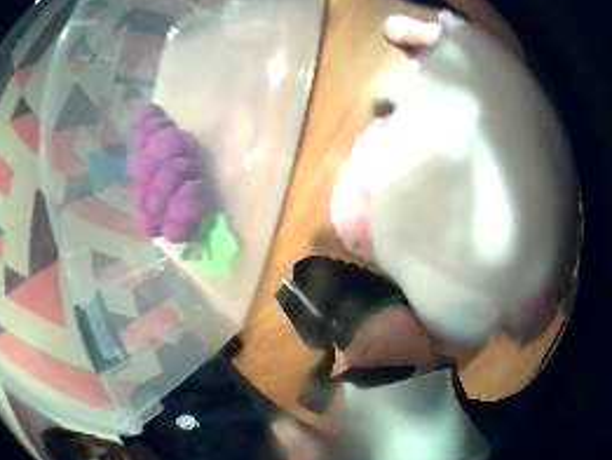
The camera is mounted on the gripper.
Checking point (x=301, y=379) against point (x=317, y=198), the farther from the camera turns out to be point (x=301, y=379).
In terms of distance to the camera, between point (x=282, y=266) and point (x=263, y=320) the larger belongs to point (x=263, y=320).
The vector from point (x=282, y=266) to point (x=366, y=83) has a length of 5.5 inches.
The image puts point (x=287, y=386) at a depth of 7.5 inches.
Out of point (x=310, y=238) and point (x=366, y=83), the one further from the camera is point (x=310, y=238).
